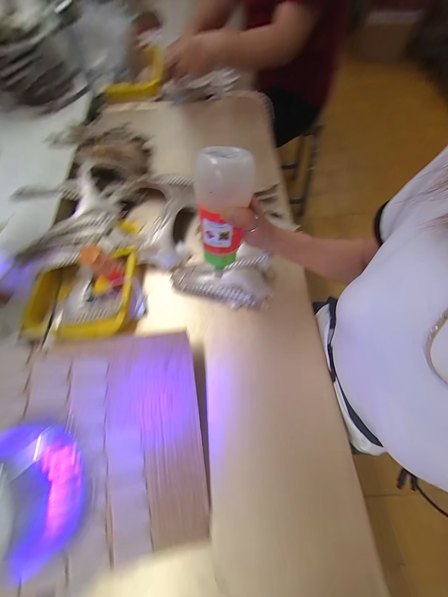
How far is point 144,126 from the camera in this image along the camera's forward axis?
2.693ft

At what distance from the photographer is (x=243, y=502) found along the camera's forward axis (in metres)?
0.378

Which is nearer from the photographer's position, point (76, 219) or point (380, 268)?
point (380, 268)

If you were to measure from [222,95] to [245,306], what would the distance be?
0.744m

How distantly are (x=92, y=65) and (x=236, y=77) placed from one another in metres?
0.463

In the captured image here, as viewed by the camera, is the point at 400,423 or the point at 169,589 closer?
the point at 400,423

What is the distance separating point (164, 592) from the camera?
0.304 metres

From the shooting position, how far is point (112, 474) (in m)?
0.324

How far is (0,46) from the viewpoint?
1.788 feet

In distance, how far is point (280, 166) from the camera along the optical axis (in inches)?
53.99

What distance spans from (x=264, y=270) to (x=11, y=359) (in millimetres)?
436

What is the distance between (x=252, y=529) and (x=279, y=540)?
4.2 cm

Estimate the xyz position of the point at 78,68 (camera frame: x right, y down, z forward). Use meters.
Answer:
(-0.466, -0.737, 0.737)

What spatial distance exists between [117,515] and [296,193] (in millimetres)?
1780

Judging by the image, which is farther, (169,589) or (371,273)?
(169,589)

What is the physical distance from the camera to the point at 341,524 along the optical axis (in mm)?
363

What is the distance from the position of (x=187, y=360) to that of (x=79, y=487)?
0.218m

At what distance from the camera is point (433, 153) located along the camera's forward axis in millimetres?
1874

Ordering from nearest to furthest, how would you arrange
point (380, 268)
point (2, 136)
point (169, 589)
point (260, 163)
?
point (380, 268)
point (169, 589)
point (2, 136)
point (260, 163)

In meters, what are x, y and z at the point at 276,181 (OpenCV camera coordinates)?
(0.331, -0.739, 1.457)

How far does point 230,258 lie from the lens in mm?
299

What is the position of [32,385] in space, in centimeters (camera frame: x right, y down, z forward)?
(-27.5, 12.5, 33.0)

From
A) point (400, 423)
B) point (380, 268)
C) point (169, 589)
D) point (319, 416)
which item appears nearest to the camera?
point (400, 423)
